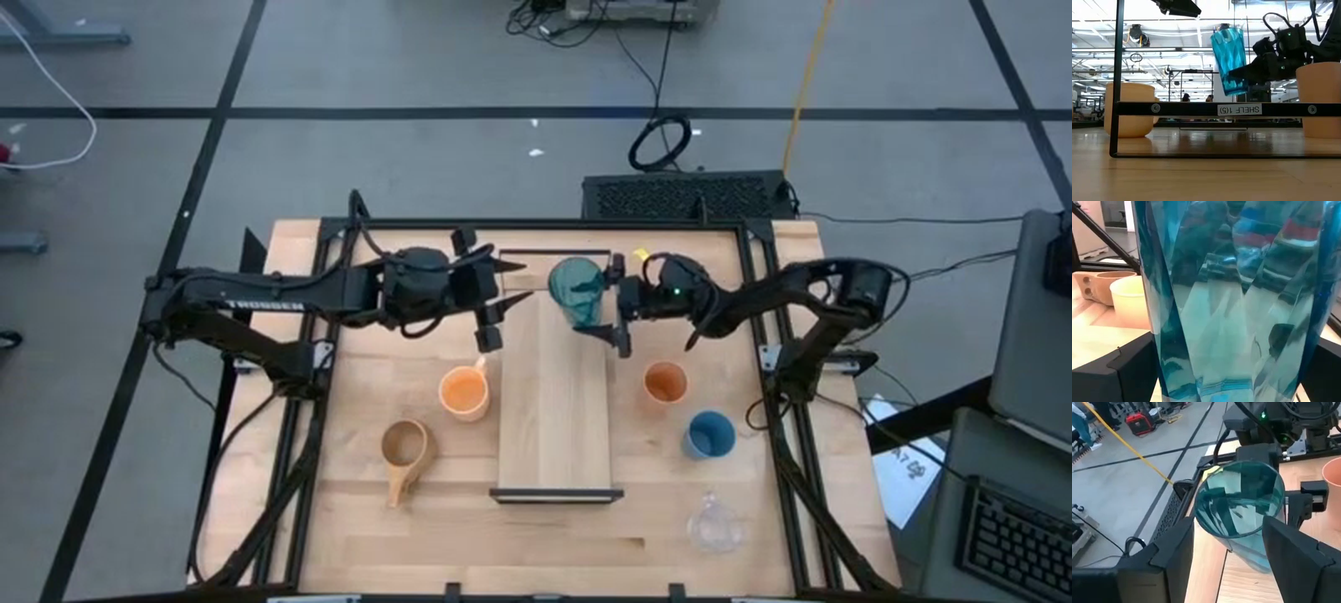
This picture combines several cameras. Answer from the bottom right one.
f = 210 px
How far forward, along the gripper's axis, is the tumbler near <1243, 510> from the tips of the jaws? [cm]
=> 13.5
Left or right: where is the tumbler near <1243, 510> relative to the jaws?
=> right
